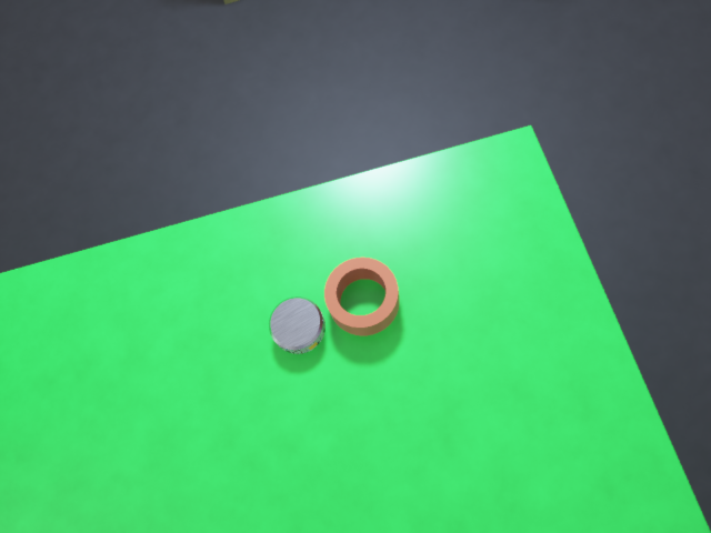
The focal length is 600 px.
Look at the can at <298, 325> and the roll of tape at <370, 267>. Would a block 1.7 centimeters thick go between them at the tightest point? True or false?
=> false
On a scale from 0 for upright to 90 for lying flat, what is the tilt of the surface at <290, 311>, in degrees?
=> 90 degrees
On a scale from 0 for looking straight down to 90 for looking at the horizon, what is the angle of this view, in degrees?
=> 22 degrees
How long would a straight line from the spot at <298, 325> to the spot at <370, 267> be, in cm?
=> 14.3 centimeters
